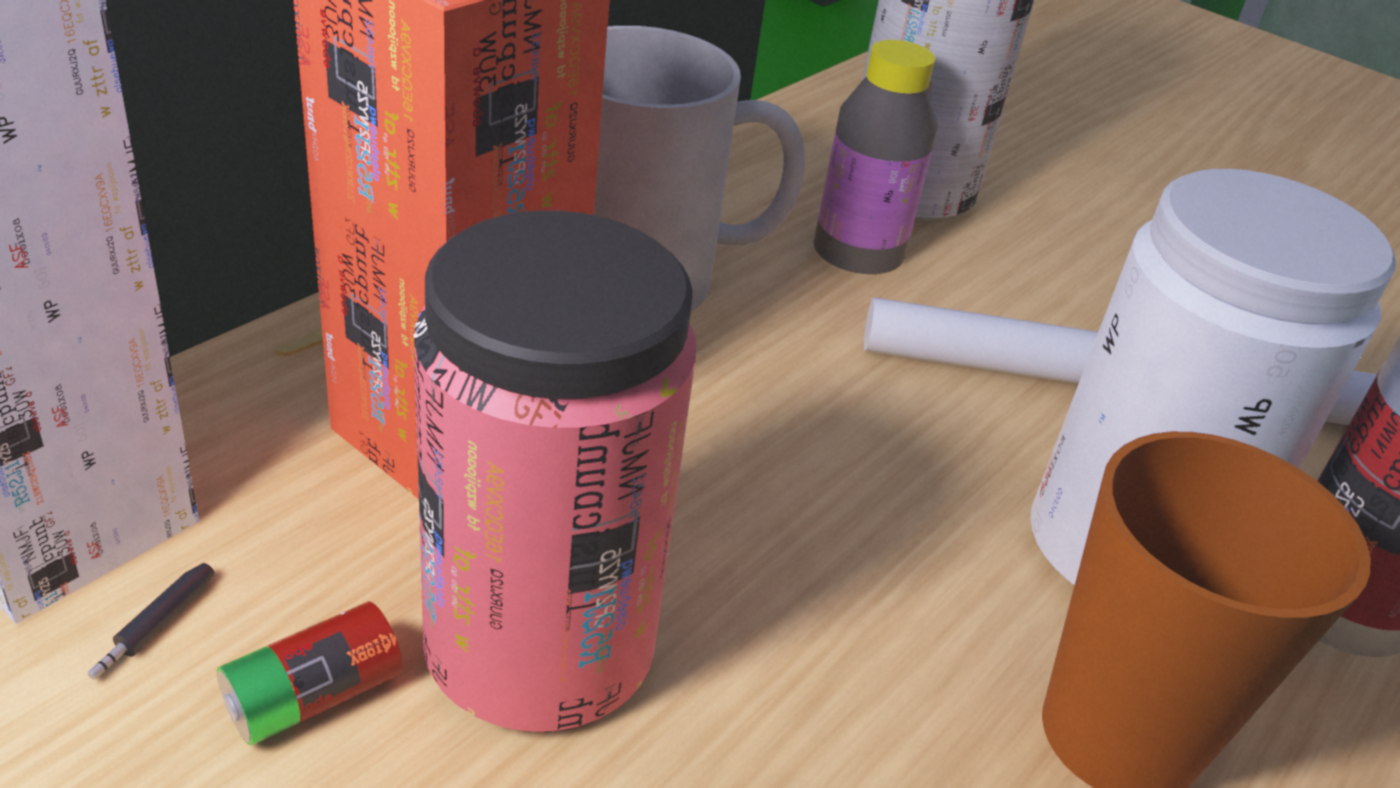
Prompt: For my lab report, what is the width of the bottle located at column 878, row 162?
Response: About 4.6 centimeters across.

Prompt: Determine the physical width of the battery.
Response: Around 2.5 centimeters across.

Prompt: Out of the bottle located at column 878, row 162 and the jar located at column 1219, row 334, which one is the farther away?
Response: The bottle is farther.

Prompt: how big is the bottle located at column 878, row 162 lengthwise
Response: around 11.4 centimeters

